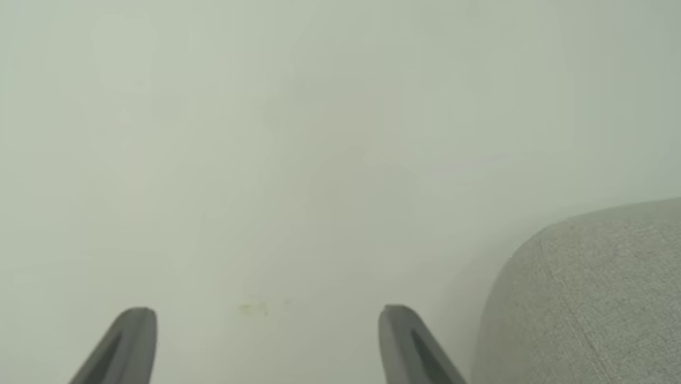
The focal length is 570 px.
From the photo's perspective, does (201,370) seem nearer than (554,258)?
No

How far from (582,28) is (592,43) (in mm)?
15

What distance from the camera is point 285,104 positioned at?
54.5 cm

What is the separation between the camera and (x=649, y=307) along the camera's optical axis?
34.2 cm

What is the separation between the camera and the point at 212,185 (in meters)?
0.578

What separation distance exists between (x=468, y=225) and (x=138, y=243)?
35.0 centimetres

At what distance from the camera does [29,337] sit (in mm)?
664

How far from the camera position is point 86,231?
23.85 inches

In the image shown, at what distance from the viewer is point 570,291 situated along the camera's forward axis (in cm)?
39.3

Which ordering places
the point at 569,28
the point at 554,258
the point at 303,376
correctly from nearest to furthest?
the point at 554,258, the point at 569,28, the point at 303,376

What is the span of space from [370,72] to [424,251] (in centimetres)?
18.5

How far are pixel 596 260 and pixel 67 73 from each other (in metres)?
0.489

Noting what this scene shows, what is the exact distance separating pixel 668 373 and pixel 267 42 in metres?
0.401

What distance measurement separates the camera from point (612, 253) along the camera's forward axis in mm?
408

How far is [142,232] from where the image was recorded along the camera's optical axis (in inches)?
23.67

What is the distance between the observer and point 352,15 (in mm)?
515

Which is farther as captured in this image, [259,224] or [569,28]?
[259,224]

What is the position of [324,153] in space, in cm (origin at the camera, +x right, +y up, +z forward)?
(-1.6, 3.5, 55.9)

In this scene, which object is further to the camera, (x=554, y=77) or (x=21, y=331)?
(x=21, y=331)

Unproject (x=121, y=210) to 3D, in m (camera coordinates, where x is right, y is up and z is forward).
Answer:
(-0.234, -0.018, 0.594)

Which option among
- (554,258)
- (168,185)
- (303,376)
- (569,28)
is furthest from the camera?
(303,376)

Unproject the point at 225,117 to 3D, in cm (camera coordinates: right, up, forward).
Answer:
(-10.9, 7.0, 55.2)

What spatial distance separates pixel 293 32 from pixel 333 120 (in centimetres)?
8.3
